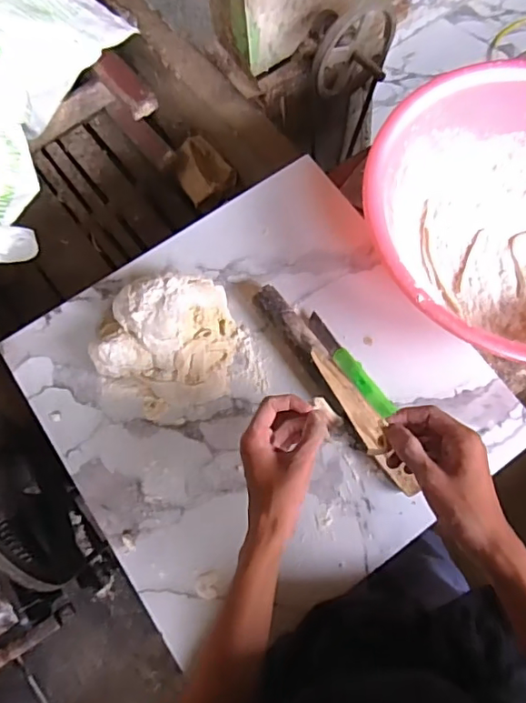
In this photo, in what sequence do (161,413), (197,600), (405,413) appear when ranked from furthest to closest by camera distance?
(161,413)
(197,600)
(405,413)

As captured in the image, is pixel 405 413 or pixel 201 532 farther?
pixel 201 532

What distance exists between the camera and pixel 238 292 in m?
0.71

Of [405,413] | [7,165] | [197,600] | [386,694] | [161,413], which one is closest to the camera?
[386,694]

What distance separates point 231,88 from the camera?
1.06 m

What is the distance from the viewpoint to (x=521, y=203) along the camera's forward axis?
0.74 metres

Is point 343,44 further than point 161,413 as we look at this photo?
Yes

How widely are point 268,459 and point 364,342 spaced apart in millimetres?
262

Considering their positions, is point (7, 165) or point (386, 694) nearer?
point (386, 694)

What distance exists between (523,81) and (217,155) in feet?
2.21

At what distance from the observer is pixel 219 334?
26.76 inches

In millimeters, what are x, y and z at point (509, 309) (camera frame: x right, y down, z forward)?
(325, -55, 690)

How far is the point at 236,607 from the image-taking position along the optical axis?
1.449 ft

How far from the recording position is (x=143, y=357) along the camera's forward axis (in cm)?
65.3

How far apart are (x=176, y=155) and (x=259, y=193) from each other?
0.50 m

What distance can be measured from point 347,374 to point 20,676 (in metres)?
0.62

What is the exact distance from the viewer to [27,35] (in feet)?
3.02

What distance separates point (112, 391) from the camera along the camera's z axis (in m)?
0.69

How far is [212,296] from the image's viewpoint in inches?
26.44

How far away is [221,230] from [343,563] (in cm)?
45.0

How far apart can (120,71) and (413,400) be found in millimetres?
813

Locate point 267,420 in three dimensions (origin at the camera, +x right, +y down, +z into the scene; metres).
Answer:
(0.005, 0.064, 0.509)

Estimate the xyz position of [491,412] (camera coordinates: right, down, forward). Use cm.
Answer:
(28.3, 7.5, 65.2)
